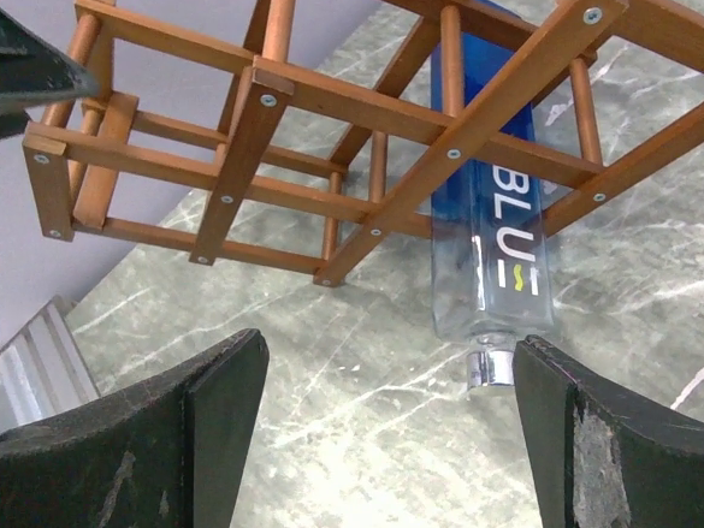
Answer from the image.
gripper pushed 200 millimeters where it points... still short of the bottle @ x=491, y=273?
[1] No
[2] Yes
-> 1
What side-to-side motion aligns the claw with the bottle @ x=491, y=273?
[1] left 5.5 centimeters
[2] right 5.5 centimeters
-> 2
